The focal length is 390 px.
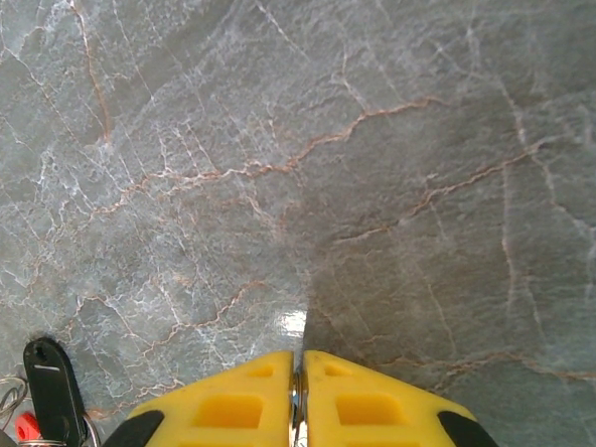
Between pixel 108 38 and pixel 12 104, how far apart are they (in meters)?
0.05

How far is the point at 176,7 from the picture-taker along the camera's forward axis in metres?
0.08

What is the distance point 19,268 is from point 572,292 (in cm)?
16.8

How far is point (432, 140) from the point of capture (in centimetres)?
6.8

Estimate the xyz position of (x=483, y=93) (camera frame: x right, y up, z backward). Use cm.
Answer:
(3.0, 2.1, -6.3)

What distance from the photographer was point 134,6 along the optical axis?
87mm

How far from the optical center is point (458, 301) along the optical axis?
0.07 meters

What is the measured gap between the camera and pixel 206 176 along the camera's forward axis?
0.304 feet

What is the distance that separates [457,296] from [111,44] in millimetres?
96

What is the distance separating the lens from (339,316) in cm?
8.8

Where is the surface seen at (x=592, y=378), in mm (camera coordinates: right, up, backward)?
(52, -27, -69)

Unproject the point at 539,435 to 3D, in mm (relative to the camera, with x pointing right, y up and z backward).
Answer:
(47, -41, -76)

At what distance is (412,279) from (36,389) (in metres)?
0.16

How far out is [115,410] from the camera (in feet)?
0.47

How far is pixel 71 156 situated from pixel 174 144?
40 millimetres

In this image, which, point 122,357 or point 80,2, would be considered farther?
point 122,357

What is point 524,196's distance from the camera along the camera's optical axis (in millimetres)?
65

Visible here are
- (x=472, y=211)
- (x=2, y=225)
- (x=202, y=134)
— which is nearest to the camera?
(x=472, y=211)

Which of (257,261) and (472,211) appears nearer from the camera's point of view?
(472,211)

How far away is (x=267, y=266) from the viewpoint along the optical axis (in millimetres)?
93

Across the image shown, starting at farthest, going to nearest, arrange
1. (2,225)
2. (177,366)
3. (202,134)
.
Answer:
(2,225), (177,366), (202,134)

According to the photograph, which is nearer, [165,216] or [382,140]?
[382,140]
